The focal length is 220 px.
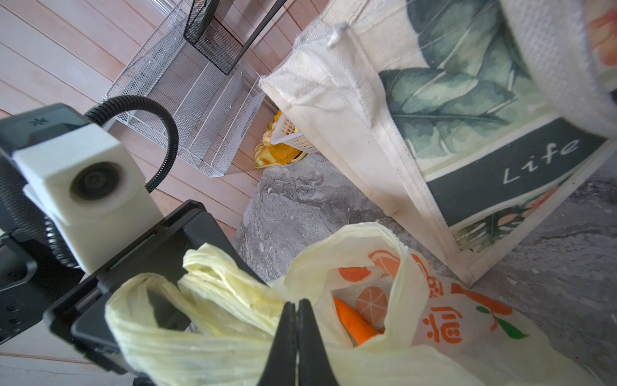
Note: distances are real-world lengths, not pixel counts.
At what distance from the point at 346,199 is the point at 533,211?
245 millimetres

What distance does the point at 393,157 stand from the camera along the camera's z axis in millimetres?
140

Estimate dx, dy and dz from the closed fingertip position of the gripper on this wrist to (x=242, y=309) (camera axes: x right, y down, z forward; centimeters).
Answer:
(-2.3, 0.2, 0.6)

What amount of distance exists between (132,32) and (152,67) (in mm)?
176

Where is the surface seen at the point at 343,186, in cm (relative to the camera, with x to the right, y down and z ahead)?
(9.8, -0.5, 42.6)

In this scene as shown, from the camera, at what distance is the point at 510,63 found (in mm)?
112

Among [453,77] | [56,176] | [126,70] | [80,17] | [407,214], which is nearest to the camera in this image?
[56,176]

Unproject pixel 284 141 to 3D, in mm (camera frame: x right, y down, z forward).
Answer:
(-20, -101, 484)

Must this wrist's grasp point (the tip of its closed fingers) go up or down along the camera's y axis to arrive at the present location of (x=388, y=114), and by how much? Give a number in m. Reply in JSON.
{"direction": "up", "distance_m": 0.092}

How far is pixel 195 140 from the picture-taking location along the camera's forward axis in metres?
0.58

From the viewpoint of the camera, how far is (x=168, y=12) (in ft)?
2.09

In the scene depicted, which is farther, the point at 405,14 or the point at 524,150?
the point at 524,150

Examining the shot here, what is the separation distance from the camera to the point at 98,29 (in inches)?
22.15

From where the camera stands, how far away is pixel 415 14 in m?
0.09

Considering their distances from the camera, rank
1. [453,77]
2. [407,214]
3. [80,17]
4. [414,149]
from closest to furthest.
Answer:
[453,77] < [414,149] < [407,214] < [80,17]

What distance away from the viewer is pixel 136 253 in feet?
0.45

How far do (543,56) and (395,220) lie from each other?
0.24m

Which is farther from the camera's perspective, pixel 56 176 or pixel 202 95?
pixel 202 95

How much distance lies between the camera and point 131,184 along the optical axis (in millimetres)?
119

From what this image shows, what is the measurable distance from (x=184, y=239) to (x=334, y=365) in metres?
0.12

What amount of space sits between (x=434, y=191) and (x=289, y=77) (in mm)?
134

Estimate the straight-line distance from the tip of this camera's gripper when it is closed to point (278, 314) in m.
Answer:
0.009

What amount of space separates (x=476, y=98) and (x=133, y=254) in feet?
0.73

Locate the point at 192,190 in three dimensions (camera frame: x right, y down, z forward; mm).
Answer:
(-322, 5, 685)

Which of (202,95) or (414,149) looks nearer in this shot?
(414,149)

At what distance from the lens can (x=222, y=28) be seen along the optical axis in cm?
61.8

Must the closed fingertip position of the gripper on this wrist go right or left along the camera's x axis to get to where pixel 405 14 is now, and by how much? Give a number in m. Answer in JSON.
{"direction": "right", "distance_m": 0.047}
